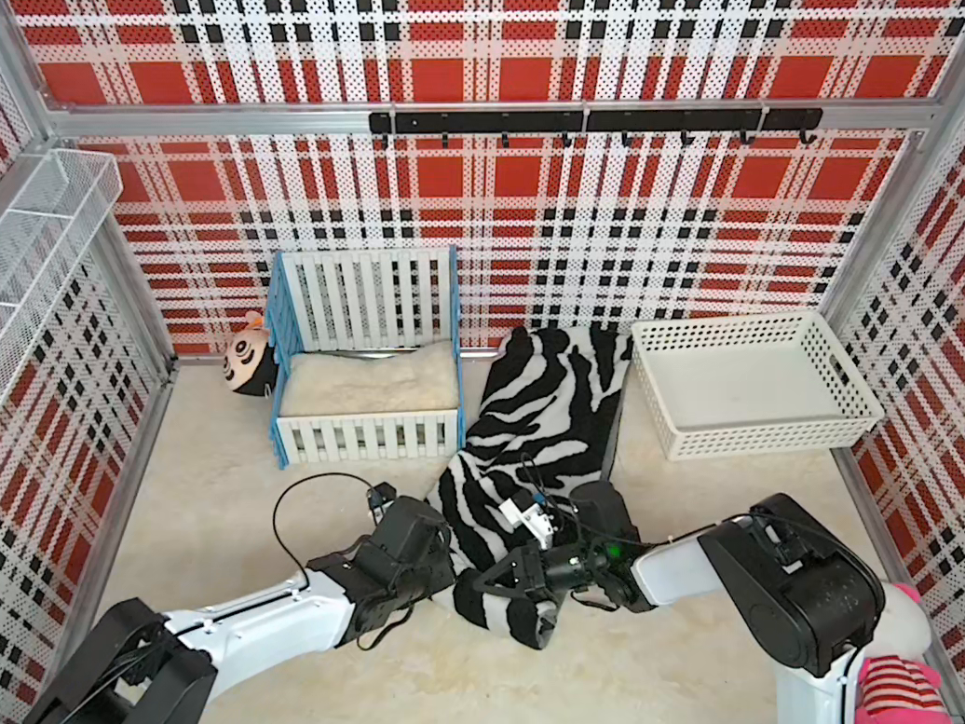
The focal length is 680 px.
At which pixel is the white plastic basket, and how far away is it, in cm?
(808, 398), 118.2 cm
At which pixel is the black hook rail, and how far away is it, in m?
(751, 122), 0.905 m
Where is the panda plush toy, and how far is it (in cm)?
(249, 364), 111.3 cm
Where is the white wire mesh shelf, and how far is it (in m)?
(11, 303), 0.709 m
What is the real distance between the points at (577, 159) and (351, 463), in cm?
57.5
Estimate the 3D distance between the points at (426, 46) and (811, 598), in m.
0.76
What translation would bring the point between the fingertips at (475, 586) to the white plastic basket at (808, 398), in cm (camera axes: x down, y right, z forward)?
-26.0, 58.2, 27.4
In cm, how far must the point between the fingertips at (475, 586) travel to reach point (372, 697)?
19.0
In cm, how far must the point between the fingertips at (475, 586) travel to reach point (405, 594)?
19.7
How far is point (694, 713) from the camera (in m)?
0.85
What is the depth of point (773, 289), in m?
1.17
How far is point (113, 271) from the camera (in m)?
1.07
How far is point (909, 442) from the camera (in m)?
1.01
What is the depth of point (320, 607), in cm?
59.5
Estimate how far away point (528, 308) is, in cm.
123.6
